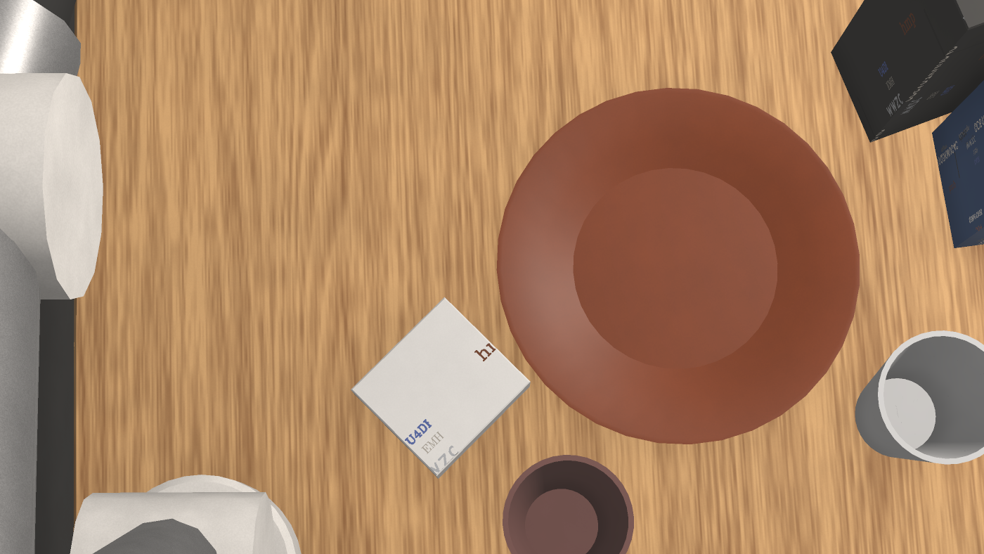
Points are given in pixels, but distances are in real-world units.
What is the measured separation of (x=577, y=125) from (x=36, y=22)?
42.5cm

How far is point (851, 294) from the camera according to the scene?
0.944 meters

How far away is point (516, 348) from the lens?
959mm

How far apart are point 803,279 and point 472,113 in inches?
8.91

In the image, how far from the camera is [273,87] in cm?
98.9

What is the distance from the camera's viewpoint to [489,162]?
38.57 inches

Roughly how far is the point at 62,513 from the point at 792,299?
0.475m

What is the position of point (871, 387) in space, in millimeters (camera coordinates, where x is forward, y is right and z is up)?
(885, 211, -62)

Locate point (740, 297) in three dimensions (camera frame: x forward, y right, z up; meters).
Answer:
(0.960, 0.150, -0.012)

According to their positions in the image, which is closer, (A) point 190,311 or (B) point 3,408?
(B) point 3,408

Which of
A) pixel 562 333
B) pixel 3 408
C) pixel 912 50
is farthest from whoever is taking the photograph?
pixel 562 333

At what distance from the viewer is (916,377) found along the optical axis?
3.087 ft

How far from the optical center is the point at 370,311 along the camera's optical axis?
0.963m

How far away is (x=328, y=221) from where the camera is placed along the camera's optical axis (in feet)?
3.193

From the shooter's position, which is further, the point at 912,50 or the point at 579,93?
the point at 579,93

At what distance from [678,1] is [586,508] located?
0.322 metres

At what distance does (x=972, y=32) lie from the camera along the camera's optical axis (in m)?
0.786
